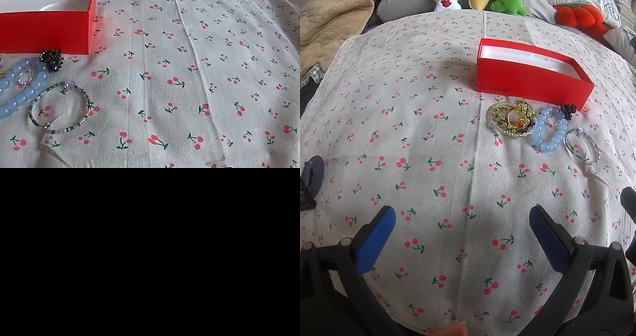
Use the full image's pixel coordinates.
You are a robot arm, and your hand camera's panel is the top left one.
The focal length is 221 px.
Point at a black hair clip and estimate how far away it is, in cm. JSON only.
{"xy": [52, 60], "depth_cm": 21.4}
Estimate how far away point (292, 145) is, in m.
0.180
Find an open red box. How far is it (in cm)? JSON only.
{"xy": [23, 31], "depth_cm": 20.8}
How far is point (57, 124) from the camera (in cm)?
18.7
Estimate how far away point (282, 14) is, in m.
0.365
